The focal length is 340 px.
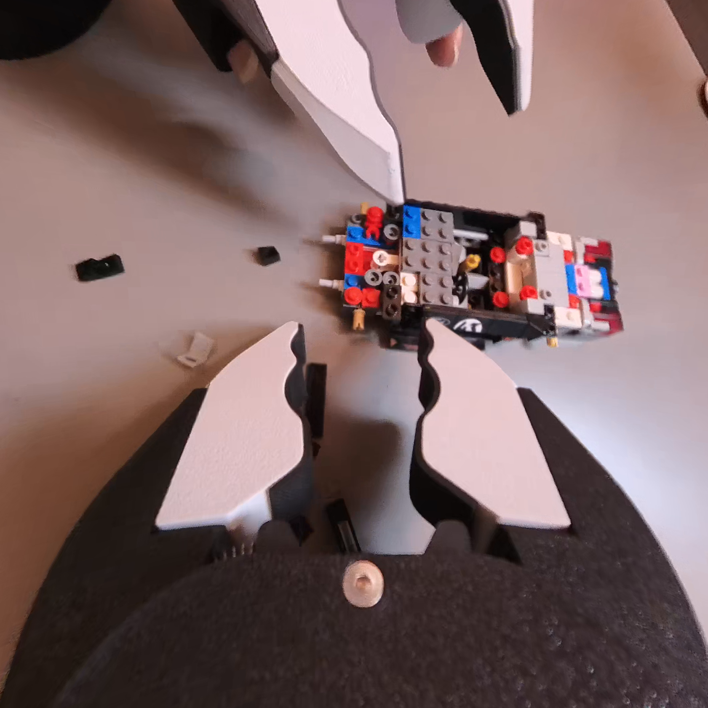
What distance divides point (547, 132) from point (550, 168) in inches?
1.09

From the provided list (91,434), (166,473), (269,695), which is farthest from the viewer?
(91,434)

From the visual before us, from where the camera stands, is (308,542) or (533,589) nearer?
(533,589)

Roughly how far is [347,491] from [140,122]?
0.20 metres

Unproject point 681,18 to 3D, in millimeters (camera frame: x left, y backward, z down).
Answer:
(-261, -256, -267)

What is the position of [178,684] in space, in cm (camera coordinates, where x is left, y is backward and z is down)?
(2.1, -4.2, 3.9)

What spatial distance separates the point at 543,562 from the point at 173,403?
13.8cm

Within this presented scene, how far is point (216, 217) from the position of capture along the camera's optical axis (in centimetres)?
16.5

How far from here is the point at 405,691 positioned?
4.1 cm

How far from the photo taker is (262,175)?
173 mm

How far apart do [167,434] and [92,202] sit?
0.462 ft

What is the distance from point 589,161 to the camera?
208 millimetres

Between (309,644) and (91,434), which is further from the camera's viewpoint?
(91,434)

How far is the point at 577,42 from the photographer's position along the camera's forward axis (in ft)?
0.76

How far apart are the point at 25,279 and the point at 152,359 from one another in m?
0.06

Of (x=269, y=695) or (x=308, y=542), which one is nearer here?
(x=269, y=695)

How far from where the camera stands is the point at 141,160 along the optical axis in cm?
16.6

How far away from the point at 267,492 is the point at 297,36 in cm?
11.6

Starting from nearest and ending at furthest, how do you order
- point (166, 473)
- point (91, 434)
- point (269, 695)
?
point (269, 695), point (166, 473), point (91, 434)

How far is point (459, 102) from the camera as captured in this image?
20.3 cm

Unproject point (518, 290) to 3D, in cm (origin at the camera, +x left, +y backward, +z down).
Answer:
(-7.8, -15.8, -3.1)

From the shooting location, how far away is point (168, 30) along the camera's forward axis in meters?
0.18

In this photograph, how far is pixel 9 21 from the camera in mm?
160
